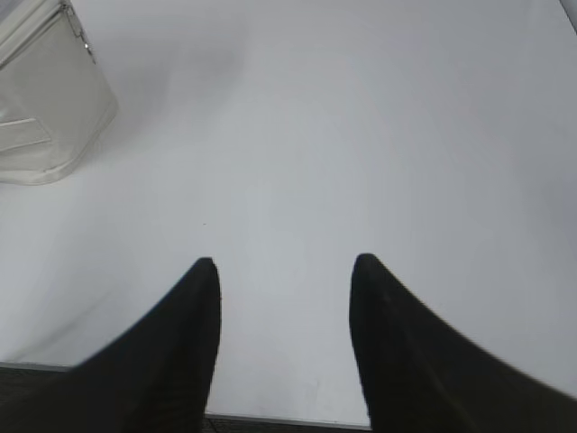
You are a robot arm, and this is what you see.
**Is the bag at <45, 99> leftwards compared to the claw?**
Yep.

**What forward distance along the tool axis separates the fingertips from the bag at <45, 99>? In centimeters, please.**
About 30.3 cm.

